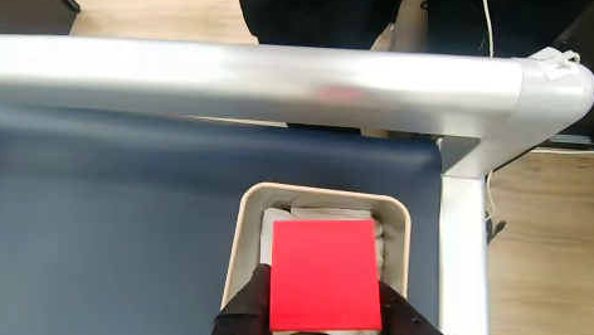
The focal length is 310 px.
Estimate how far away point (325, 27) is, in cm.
39.9
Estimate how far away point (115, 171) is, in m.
0.23
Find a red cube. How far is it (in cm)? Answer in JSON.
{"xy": [322, 272], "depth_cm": 11.2}
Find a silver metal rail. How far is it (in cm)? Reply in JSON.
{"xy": [244, 83], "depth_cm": 13.9}
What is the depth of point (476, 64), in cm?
13.2
